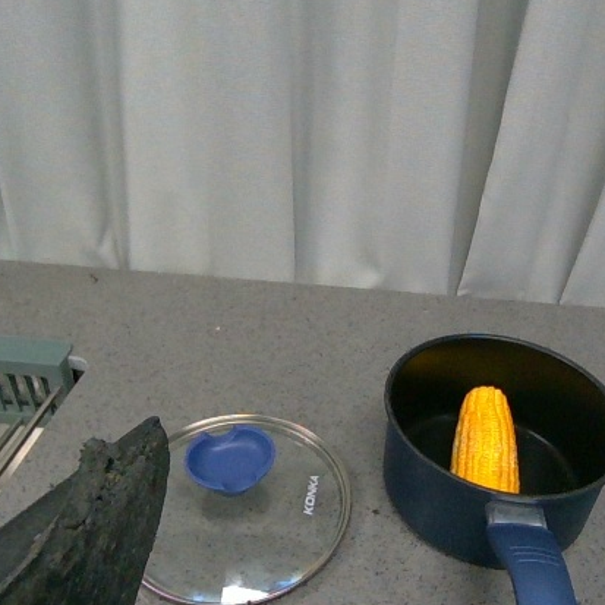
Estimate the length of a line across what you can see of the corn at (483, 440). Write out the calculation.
Real size ≈ 4.3 cm
Edges: (454, 440), (514, 440)
Size in pixels = 514 − 454 = 60 px
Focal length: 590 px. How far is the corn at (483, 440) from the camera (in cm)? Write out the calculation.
Depth = focal length × real size / size in pixels = 590 × 4.3 / 60 = 42.3 cm
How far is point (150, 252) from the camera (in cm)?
70.2
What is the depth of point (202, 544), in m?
0.397
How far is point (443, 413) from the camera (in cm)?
50.6
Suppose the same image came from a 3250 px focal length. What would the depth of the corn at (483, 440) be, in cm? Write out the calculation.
Depth = focal length × real size / size in pixels = 3250 × 4.3 / 60 = 232.9 cm
